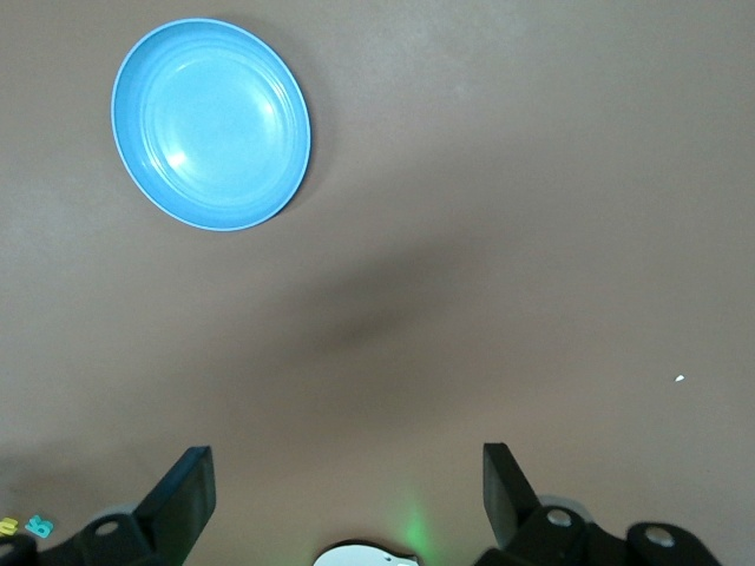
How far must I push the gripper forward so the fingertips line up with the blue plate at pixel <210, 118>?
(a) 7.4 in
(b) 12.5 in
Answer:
b
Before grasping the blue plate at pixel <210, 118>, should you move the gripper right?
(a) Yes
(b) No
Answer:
b
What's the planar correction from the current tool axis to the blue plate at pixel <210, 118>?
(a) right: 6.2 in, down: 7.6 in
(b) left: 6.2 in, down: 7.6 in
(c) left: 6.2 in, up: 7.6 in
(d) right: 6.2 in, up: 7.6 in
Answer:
c
